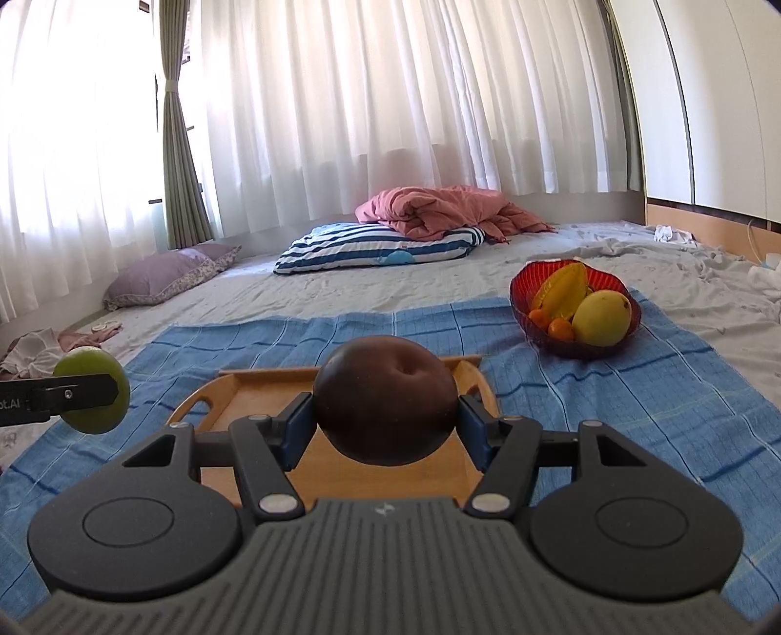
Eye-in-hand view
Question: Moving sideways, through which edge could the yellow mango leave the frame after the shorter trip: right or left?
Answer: right

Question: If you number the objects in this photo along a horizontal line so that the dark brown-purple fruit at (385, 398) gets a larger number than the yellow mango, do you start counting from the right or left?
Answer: right

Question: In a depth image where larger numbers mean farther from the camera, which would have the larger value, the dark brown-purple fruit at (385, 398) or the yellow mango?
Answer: the yellow mango

